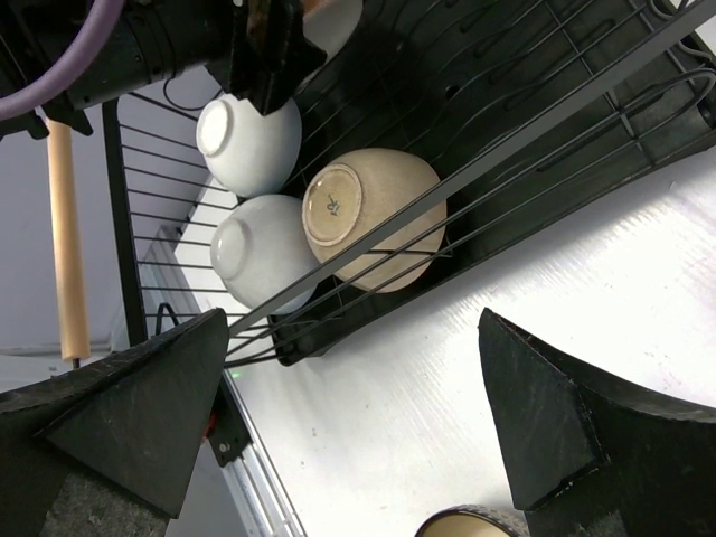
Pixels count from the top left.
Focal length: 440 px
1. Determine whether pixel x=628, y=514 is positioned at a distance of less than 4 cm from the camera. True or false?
false
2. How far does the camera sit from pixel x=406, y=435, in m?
0.405 m
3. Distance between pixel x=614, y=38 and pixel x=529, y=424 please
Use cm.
29.8 cm
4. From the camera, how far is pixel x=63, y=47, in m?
0.231 m
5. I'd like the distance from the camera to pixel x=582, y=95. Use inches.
6.1 in
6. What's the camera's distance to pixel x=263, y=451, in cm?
52.8 cm
